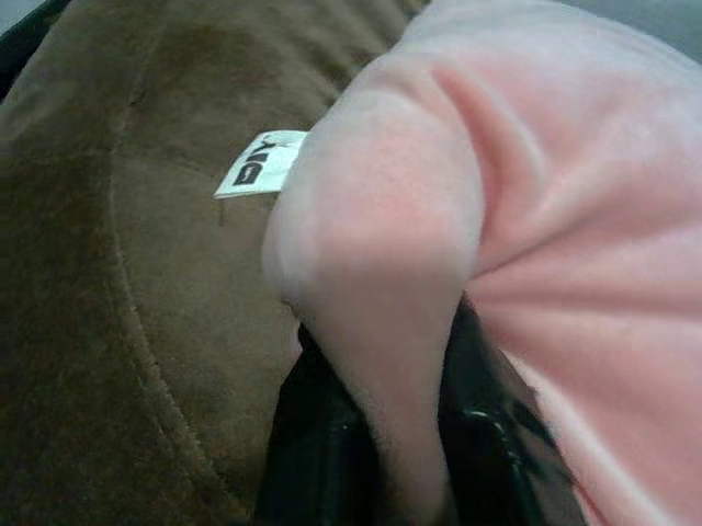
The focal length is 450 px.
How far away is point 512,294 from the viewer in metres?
0.09

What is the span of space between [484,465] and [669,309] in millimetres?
61

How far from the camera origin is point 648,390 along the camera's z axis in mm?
83

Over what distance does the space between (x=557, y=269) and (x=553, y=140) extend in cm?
2.7

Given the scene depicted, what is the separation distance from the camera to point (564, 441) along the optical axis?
0.08 m

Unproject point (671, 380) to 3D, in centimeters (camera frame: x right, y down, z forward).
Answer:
(5.9, 2.2, 8.4)

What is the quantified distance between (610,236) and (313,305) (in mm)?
69

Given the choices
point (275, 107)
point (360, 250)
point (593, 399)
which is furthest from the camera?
point (275, 107)

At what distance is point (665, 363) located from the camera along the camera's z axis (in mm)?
85

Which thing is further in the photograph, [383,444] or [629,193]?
[629,193]

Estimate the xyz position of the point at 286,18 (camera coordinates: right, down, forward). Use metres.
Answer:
(-0.044, -0.159, 0.289)

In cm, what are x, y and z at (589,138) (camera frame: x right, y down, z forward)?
(5.0, -2.7, 9.6)

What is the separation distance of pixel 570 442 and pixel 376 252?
0.05 metres

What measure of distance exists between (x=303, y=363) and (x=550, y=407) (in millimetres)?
48

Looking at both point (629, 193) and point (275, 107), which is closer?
point (629, 193)

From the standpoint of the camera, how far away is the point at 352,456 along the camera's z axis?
5.5 cm

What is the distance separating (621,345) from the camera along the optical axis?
8.7 cm

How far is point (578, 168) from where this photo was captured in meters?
0.09

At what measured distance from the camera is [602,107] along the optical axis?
9.9 centimetres

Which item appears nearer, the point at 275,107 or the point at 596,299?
the point at 596,299

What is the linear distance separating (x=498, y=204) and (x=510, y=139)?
0.042 feet

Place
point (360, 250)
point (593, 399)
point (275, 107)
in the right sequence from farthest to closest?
point (275, 107), point (593, 399), point (360, 250)

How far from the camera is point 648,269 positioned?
0.09m
